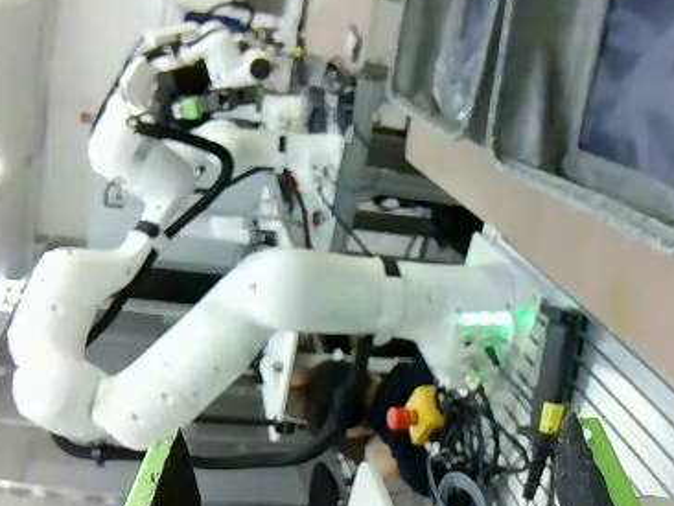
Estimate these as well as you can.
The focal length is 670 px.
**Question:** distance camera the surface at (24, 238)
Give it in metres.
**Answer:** 5.098

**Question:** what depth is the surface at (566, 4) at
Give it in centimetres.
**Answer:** 56.9

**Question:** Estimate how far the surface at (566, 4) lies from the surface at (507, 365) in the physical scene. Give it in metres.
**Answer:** 0.520

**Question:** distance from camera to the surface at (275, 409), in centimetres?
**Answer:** 210.4

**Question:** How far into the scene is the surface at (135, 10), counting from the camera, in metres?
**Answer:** 5.242

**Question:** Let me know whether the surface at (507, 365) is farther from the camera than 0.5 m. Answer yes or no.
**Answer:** yes

